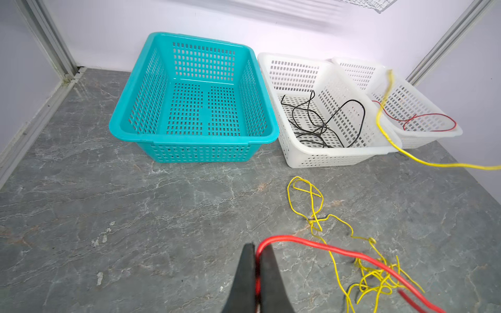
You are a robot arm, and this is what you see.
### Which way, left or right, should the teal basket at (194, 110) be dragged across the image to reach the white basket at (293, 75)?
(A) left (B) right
B

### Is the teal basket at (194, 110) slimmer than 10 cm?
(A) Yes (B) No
B

